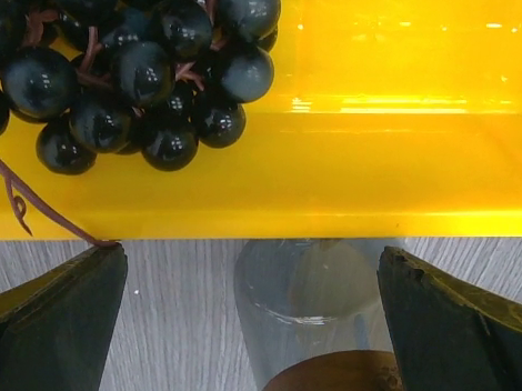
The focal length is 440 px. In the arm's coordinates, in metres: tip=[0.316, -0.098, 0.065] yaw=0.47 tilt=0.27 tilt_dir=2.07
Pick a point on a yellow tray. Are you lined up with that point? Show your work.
Yellow tray: at (439, 103)
Going straight down, the gripper lands at: (252, 175)
Gap right in the picture ≈ 0.075 m
Gap up in the picture ≈ 0.033 m
Picture right, in the arm's axes = (cos(yaw), sin(yaw)) = (cos(0.47), sin(0.47)) = (0.892, 0.453)
Picture up, in the arm's axes = (-sin(yaw), cos(yaw)) = (-0.453, 0.892)
Move = gap right × picture right + gap up × picture up = 0.075 × (0.892, 0.453) + 0.033 × (-0.453, 0.892) = (0.052, 0.063) m
Goal = tip + move = (0.316, -0.098) + (0.052, 0.063) = (0.368, -0.035) m
Length of the move = √(0.052² + 0.063²) = 0.082 m
Lined up (within 0.02 m)? 0.082 ≥ 0.02, so no
